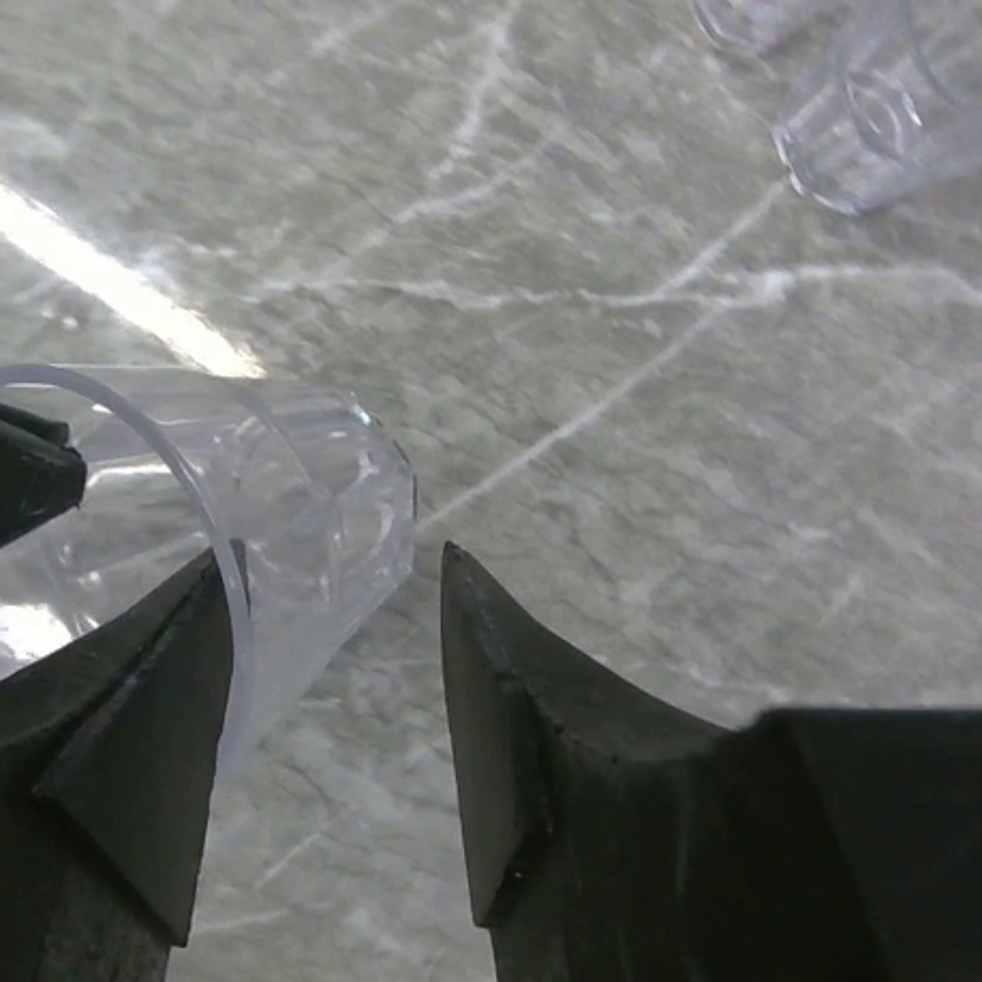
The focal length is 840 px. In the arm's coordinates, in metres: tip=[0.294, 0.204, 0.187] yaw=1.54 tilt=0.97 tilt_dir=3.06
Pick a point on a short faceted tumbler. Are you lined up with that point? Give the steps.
Short faceted tumbler: at (918, 99)
Where the gripper would land if it went straight down: (330, 554)
Offset right in the picture ≈ 0.252 m
Offset up in the picture ≈ 0.193 m
Picture right, in the arm's axes = (cos(yaw), sin(yaw)) = (cos(1.54), sin(1.54)) = (0.031, 1.000)
Picture up, in the arm's axes = (-sin(yaw), cos(yaw)) = (-1.000, 0.031)
Move = offset right × picture right + offset up × picture up = 0.252 × (0.031, 1.000) + 0.193 × (-1.000, 0.031) = (-0.185, 0.258) m
New position = tip + move = (0.294, 0.204) + (-0.185, 0.258) = (0.109, 0.462) m
Length of the move = √((-0.185)² + 0.258²) = 0.317 m
Lined up (within 0.02 m)? 0.317 ≥ 0.02, so no
